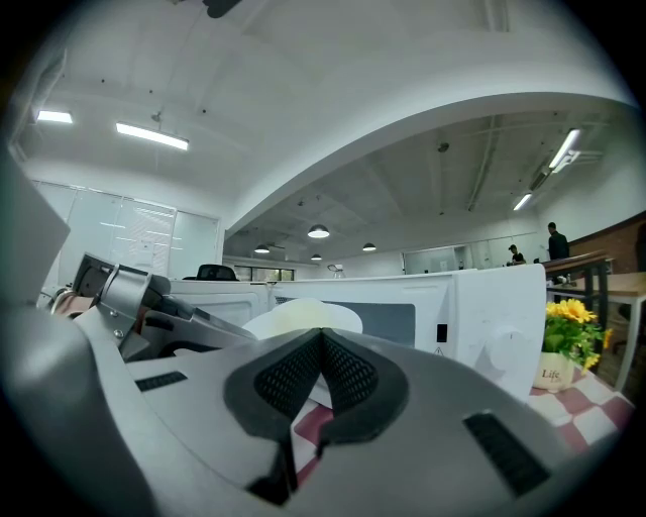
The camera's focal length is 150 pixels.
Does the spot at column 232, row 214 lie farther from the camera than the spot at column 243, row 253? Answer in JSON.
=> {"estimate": false}
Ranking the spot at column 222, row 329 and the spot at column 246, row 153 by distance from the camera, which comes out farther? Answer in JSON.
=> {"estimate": "spot at column 246, row 153"}
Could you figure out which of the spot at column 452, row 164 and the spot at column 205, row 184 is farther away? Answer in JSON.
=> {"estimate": "spot at column 205, row 184"}
